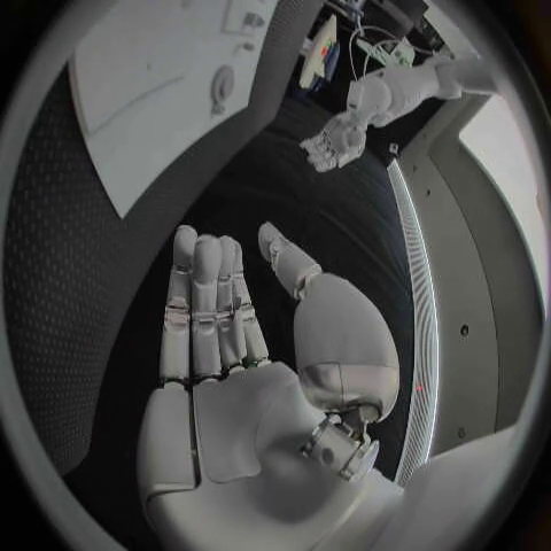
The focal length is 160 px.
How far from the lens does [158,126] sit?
133mm

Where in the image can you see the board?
(138, 103)
